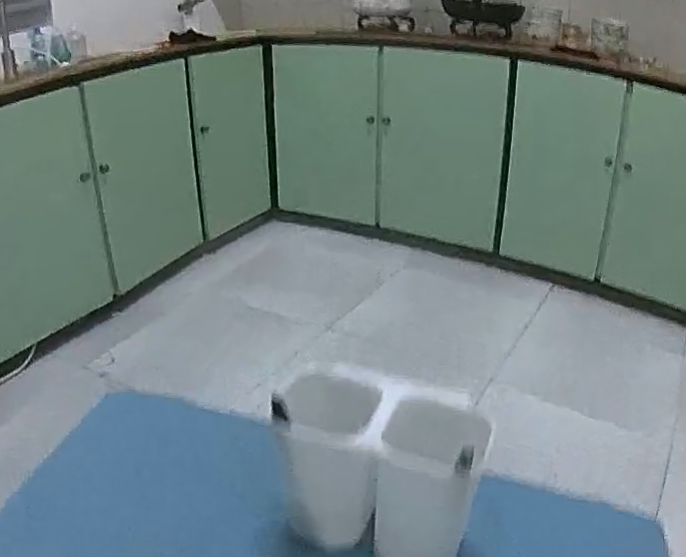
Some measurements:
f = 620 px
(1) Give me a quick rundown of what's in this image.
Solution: A white double container near a blue surface, with a pale tiled floor and green cabinets under a countertop holding assorted items behind it.
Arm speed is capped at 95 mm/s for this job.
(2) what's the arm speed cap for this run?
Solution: 95 mm/s
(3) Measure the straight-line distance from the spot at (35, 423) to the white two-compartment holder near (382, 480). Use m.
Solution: approx. 1.27 m
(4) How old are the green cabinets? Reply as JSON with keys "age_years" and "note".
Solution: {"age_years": null, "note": "can't tell the age from a photo"}
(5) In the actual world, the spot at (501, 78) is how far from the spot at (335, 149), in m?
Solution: approx. 0.69 m
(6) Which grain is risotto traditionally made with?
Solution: Short-grain rice, such as arborio
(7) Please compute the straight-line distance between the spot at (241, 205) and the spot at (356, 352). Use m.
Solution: approx. 0.96 m
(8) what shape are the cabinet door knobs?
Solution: They look small and round.
